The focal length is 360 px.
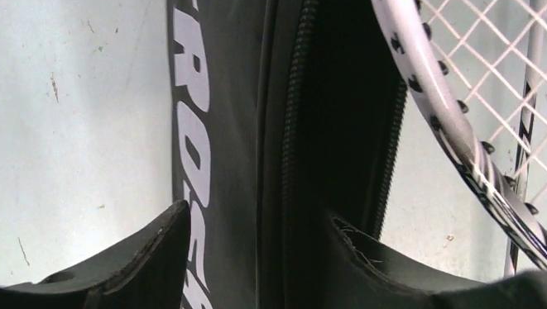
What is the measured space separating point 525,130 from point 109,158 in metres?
0.30

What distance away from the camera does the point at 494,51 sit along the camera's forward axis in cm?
24.7

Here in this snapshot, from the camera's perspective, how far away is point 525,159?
0.25 meters

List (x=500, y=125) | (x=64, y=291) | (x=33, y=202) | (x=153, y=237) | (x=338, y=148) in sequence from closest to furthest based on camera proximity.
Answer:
(x=64, y=291)
(x=153, y=237)
(x=338, y=148)
(x=500, y=125)
(x=33, y=202)

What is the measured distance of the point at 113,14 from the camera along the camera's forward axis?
26.3 centimetres

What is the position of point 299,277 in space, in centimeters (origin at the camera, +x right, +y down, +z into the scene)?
(0.9, 4.5, 12.9)

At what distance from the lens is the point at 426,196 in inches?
10.13

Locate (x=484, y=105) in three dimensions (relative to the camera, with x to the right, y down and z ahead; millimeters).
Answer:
(143, -33, 250)

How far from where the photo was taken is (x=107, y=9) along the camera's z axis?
263mm

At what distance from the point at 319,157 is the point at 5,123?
280 mm

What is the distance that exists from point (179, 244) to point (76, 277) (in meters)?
0.06

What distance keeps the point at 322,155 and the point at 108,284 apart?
8.1 centimetres

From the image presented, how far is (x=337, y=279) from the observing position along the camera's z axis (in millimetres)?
100

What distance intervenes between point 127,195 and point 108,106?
71mm

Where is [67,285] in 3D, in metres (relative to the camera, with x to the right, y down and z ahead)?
(-0.037, 0.024, 0.061)

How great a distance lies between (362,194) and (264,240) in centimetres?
3.8

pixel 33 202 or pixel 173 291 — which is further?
pixel 33 202

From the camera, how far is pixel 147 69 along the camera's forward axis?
265 mm

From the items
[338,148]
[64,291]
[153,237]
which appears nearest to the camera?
[64,291]

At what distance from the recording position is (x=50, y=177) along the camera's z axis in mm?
277

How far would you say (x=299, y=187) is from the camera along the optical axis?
0.12 m

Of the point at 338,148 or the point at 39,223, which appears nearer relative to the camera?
the point at 338,148

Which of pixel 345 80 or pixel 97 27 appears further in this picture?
pixel 97 27
